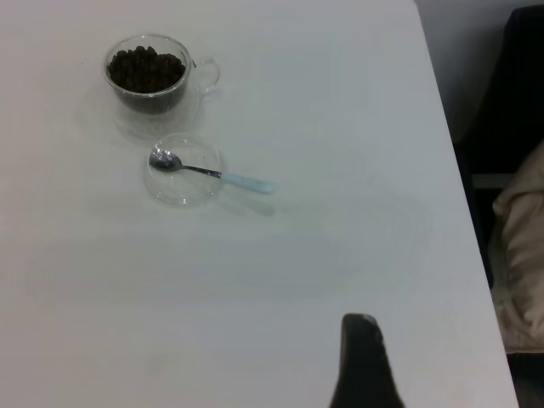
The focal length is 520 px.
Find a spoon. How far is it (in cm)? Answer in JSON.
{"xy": [163, 161], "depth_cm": 54.9}
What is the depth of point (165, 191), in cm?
53.7
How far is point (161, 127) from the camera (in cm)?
57.4
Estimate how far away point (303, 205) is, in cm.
53.9
